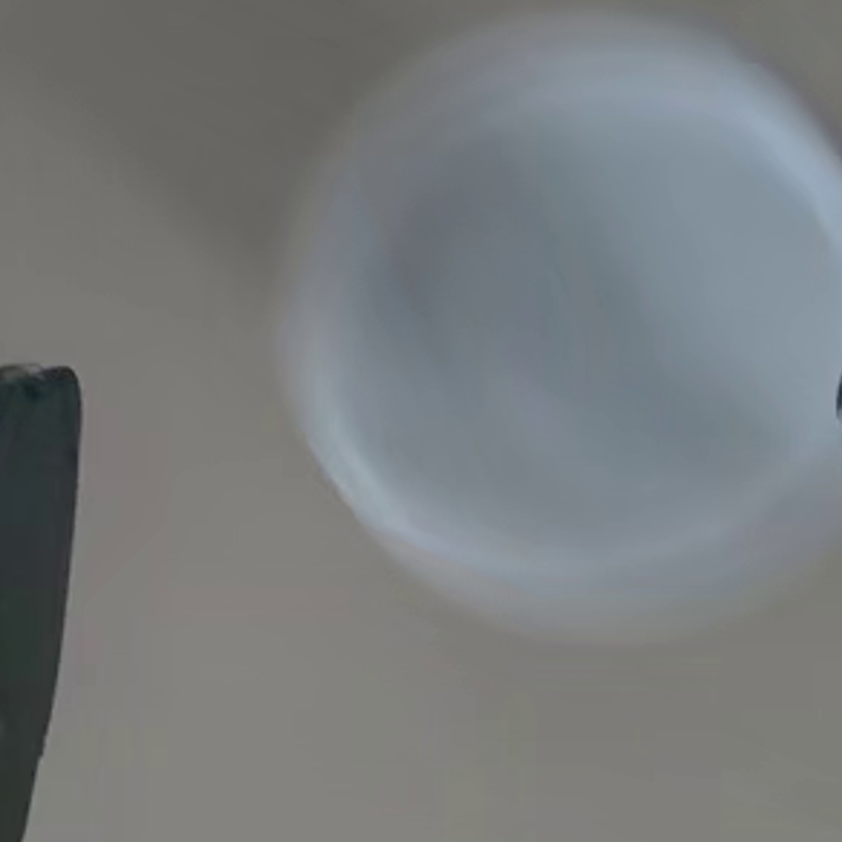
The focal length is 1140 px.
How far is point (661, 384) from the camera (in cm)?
12.2
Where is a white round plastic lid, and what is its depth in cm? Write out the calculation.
Pixel: (592, 263)
Endpoints: (516, 622), (671, 30)
Span in the image = √((671 − 516)² + (622 − 30)²) = 612 px
Real span ≈ 7.1 cm
Depth = focal length × real span ÷ span in the image = 1140 × 7.1 ÷ 612 = 13.2 cm
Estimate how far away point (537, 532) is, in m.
0.121
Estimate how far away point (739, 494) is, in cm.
11.6
